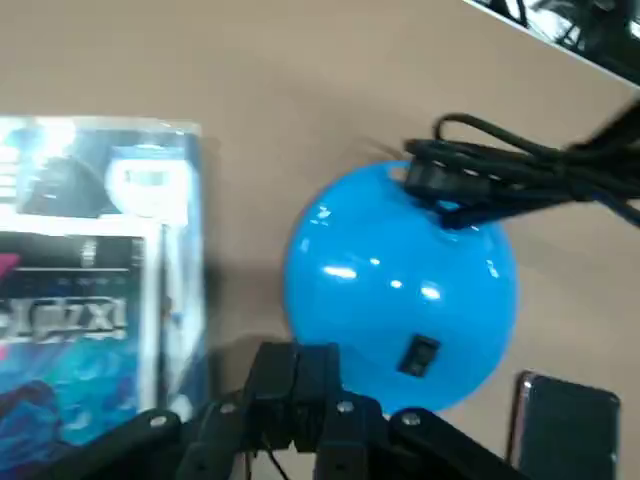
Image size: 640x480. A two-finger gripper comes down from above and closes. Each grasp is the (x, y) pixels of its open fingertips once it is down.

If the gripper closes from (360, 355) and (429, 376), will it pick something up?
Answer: Yes

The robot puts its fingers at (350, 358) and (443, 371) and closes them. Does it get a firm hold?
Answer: Yes

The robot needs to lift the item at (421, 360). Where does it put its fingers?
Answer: [[350, 332], [447, 367]]

